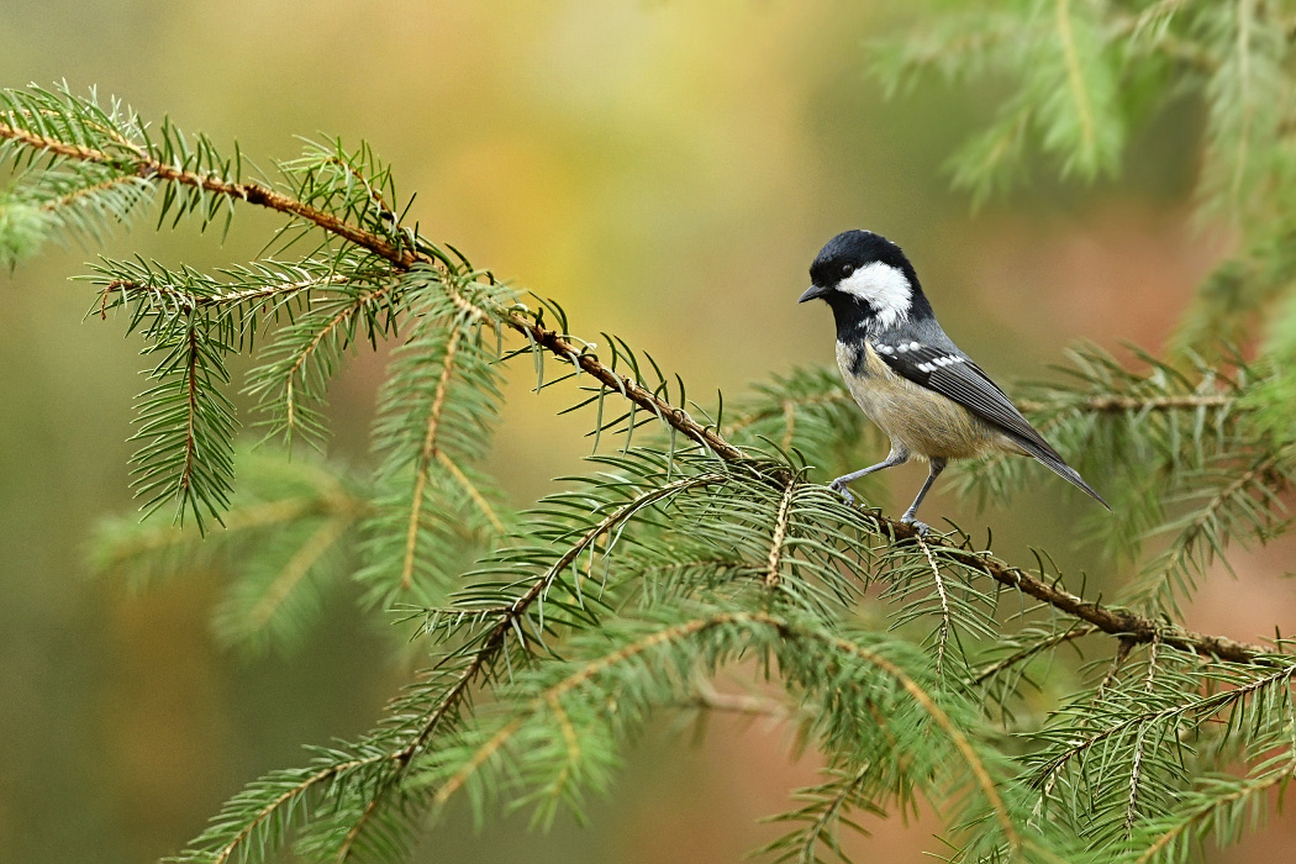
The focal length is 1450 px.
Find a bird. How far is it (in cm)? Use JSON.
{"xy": [913, 369], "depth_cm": 38.8}
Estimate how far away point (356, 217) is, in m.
0.265
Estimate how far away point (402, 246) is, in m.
0.265
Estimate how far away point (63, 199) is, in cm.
24.2
